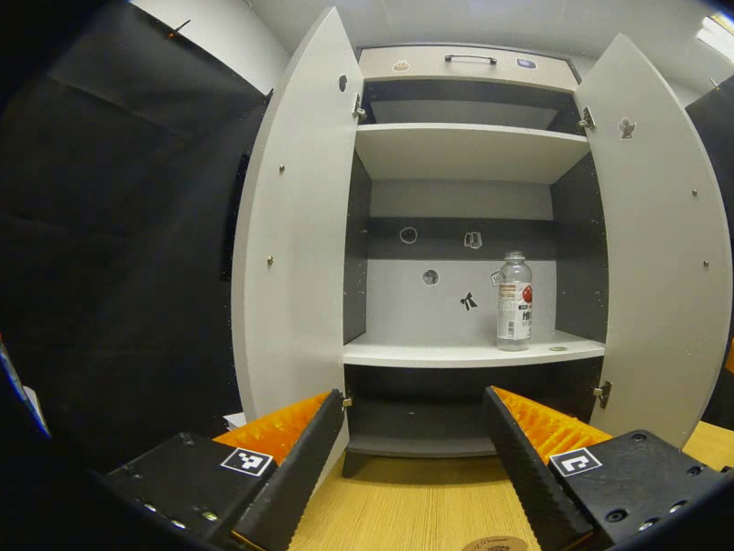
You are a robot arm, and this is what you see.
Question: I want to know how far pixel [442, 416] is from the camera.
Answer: 529mm

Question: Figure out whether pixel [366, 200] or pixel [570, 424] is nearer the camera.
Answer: pixel [570, 424]

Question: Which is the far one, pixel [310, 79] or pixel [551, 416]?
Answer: pixel [310, 79]

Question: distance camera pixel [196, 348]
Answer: 760mm

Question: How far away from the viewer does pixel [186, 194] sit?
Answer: 749mm

